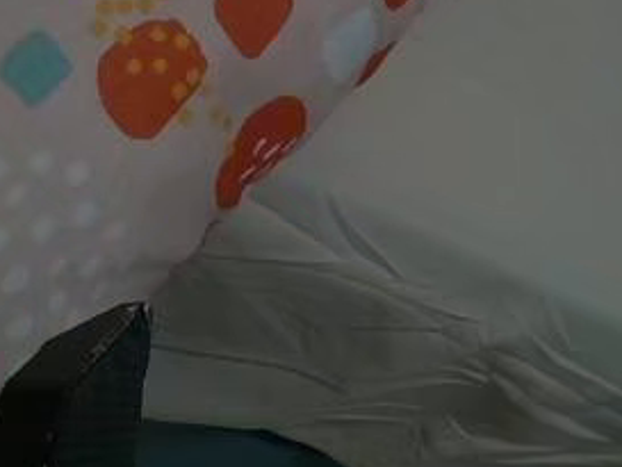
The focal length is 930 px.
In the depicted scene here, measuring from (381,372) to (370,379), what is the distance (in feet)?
0.036

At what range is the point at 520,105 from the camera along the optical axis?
20.34 inches

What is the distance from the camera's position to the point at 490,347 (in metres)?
0.483

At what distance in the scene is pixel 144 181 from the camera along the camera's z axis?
0.937 ft

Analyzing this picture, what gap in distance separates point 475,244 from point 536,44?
0.156m

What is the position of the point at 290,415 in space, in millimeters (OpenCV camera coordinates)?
(-12, 111, 568)

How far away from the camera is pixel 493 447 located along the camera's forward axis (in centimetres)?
56.8

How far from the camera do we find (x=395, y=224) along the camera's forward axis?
0.442 meters

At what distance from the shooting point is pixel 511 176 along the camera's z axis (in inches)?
19.30

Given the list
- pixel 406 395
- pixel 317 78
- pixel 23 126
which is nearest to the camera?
pixel 23 126

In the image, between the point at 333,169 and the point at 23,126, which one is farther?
the point at 333,169

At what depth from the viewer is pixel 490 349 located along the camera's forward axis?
48.3cm

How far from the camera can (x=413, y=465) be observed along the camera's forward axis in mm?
599

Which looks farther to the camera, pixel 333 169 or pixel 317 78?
pixel 333 169

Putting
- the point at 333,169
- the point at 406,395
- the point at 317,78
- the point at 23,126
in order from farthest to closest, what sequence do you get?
the point at 406,395 > the point at 333,169 > the point at 317,78 > the point at 23,126

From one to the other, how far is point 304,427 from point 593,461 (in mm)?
180

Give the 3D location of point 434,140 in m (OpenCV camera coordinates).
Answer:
(0.064, -0.048, 0.472)

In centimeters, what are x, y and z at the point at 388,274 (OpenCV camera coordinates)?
(3.8, 2.0, 44.9)

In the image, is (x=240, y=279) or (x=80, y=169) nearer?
(x=80, y=169)

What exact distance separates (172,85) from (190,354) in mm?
273

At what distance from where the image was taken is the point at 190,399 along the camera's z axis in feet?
1.899

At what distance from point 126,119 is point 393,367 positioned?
269mm

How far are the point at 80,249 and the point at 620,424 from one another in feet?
1.220
